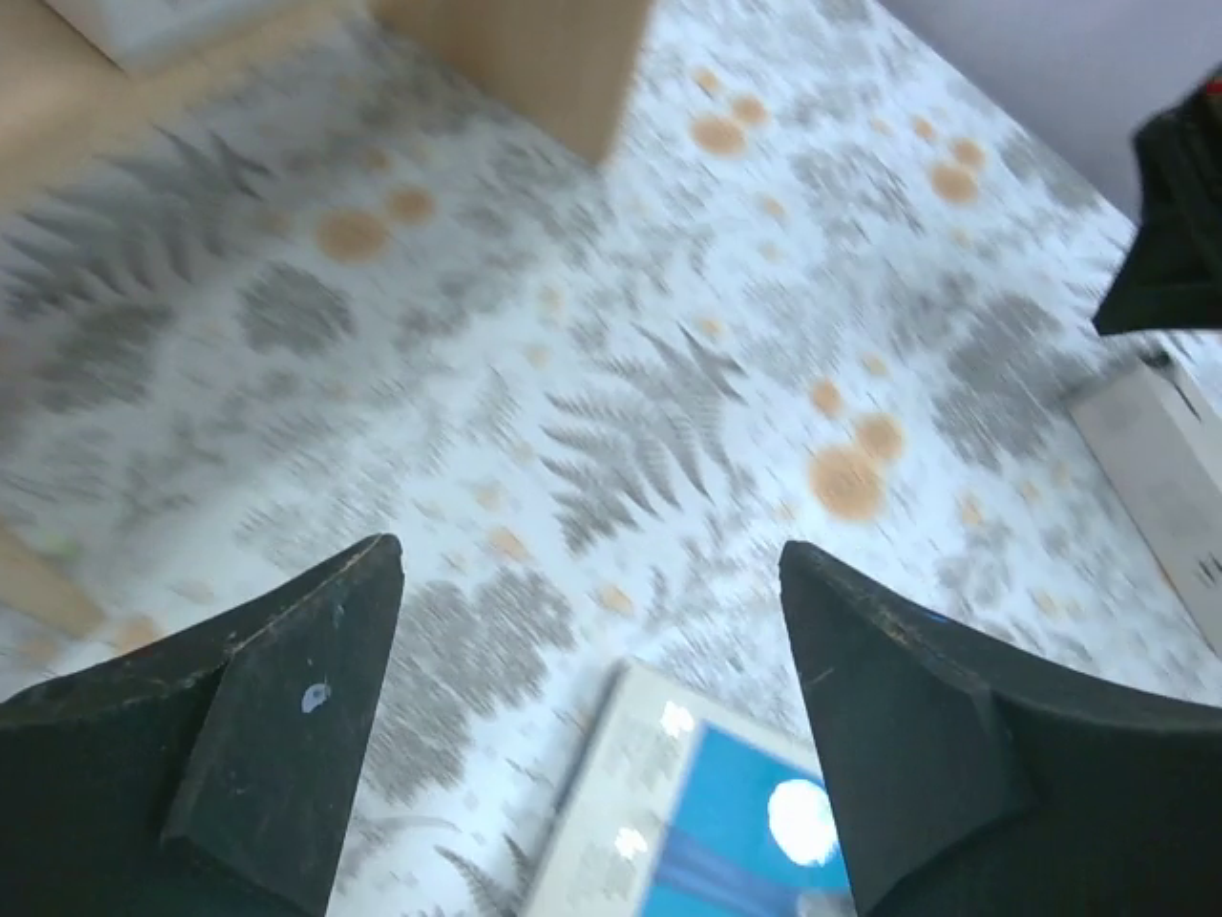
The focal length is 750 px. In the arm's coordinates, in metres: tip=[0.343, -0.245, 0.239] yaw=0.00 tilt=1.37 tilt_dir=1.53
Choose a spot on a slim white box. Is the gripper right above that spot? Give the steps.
Slim white box: at (1152, 428)
Where the gripper would land: (498, 725)
Gap right in the picture: about 0.363 m
Gap up in the picture: about 0.171 m
Picture right, in the arm's axes = (cos(yaw), sin(yaw)) = (cos(0.00), sin(0.00)) = (1.000, 0.000)
Picture up, in the arm's axes = (-sin(yaw), cos(yaw)) = (0.000, 1.000)
Move = gap right * picture right + gap up * picture up = 0.363 * (1.000, 0.000) + 0.171 * (0.000, 1.000) = (0.363, 0.171) m
Target = tip + move = (0.343, -0.245) + (0.363, 0.171) = (0.706, -0.074) m
Distance to move = sqrt(0.363^2 + 0.171^2) = 0.401 m
Lined up (within 0.02 m)? 0.401 >= 0.02, so no
